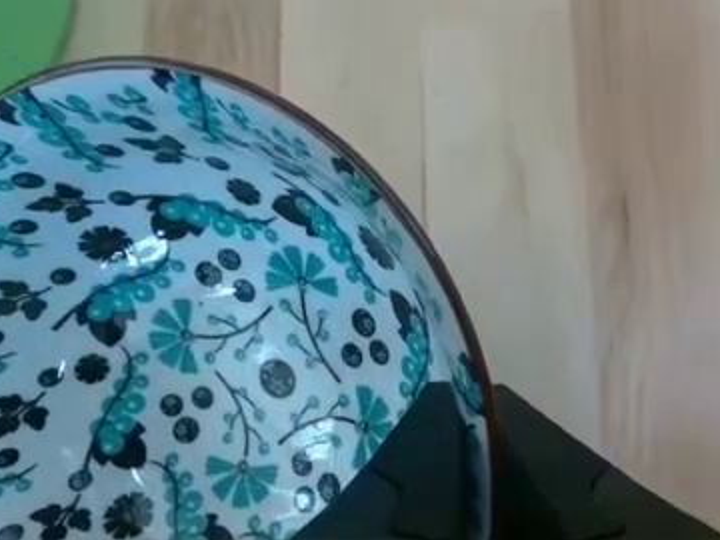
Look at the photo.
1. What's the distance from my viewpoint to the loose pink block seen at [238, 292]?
I can't spot any loose pink block.
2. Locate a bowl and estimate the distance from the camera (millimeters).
[333, 385], 137 mm
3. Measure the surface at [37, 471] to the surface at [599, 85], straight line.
167 mm
